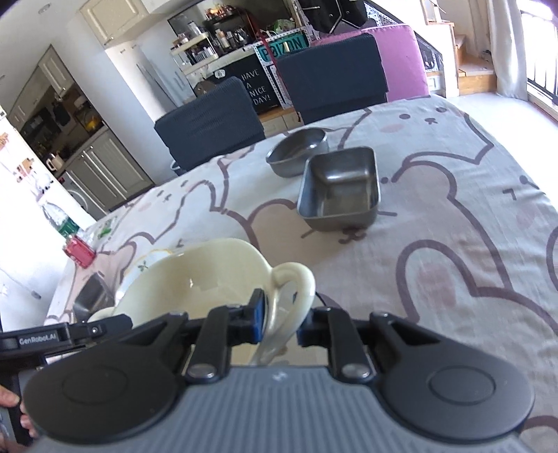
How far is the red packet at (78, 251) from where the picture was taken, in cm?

The depth is 55.1 cm.

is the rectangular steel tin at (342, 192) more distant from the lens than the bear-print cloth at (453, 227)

yes

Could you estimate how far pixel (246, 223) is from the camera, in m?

I'd estimate 0.420 m.

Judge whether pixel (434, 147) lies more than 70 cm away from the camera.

no

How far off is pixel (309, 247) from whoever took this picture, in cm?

Somewhere near 34.1 cm.

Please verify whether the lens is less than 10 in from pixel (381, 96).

no

